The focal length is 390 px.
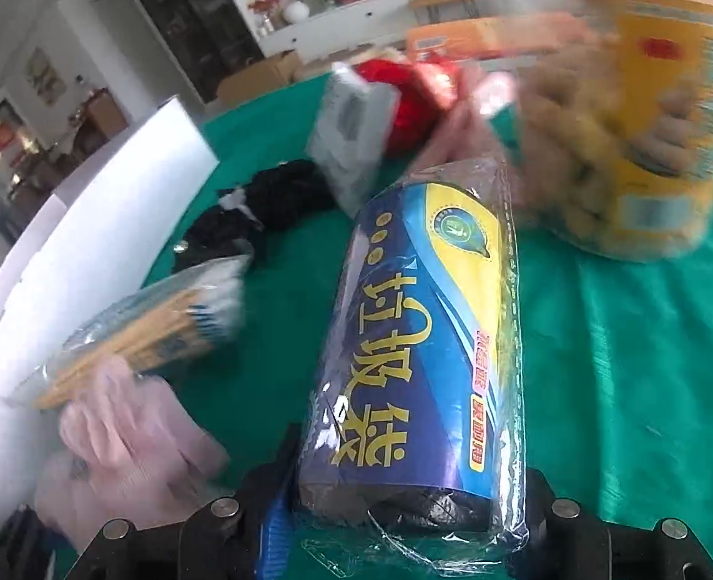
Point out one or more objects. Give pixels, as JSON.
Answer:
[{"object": "stick pack", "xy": [147, 338]}, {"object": "sponge", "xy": [128, 438]}]

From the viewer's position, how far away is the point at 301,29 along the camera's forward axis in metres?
2.332

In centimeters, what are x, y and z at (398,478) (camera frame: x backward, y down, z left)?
(-6.2, 3.3, -0.7)

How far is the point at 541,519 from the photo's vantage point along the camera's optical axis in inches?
2.40

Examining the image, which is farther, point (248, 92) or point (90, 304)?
point (248, 92)

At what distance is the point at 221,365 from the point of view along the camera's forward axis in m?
0.157

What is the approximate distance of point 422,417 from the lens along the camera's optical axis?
69 mm

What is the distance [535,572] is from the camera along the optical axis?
52 mm

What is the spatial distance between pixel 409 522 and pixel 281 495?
0.096 feet

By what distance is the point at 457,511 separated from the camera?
58mm

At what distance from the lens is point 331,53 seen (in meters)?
2.355

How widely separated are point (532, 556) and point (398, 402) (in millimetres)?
42

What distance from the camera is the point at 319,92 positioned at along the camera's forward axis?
1.116 feet

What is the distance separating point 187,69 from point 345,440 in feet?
12.286

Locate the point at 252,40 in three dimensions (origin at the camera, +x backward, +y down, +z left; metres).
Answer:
(-2.512, -1.981, 0.852)

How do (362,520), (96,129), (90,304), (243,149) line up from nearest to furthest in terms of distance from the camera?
(362,520) → (90,304) → (243,149) → (96,129)

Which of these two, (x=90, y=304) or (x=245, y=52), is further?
(x=245, y=52)

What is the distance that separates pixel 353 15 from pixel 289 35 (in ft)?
1.707
